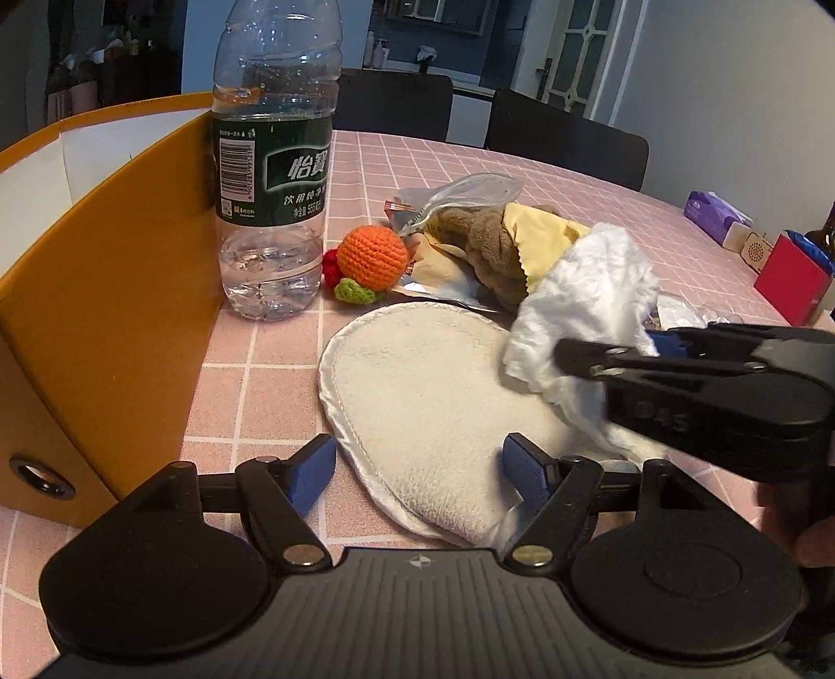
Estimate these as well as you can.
**To widen the gap between the orange crochet ball seen at (372, 255) and the purple tissue pack seen at (714, 215), which way in the picture should the orange crochet ball seen at (372, 255) be slid, left or right?**
left

**On the horizontal interval spanning the centers of the purple tissue pack seen at (714, 215) and the orange crochet ball seen at (372, 255), which end, left or right, is the purple tissue pack seen at (714, 215) at?**
right

